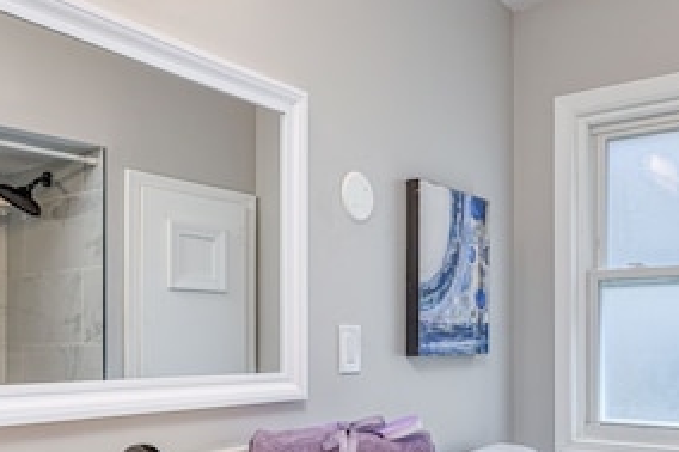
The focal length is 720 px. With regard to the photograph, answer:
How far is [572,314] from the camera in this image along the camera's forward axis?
95.1 inches

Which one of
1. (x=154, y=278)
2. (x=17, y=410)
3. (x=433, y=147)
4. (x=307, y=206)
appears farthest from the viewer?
(x=433, y=147)

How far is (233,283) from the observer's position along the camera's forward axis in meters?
1.66

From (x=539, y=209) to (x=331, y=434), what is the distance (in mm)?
1364

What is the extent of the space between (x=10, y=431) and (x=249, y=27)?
39.2 inches

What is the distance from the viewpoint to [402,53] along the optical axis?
219cm

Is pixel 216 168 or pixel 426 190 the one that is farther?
pixel 426 190

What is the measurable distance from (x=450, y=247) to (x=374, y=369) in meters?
0.48

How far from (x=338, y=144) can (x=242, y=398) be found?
706 mm

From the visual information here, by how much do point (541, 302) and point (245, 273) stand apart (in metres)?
1.25

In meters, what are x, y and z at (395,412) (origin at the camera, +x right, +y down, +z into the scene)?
(0.16, 0.53, 2.00)

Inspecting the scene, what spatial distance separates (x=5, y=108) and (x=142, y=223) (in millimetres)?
297

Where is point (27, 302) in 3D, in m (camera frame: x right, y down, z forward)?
(-0.52, 0.14, 1.32)

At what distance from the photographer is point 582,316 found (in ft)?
7.94

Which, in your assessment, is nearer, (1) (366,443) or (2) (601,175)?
(1) (366,443)

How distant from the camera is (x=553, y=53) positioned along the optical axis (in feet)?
8.58

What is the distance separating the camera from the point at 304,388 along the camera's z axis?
1727 millimetres

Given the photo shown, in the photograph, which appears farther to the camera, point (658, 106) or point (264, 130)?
point (658, 106)

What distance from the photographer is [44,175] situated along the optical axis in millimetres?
1393

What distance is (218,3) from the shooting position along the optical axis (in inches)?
67.1

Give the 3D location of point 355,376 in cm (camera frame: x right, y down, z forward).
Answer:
(5, 40, 189)

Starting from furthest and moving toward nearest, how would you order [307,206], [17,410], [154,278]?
[307,206] > [154,278] > [17,410]

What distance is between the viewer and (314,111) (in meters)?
1.88
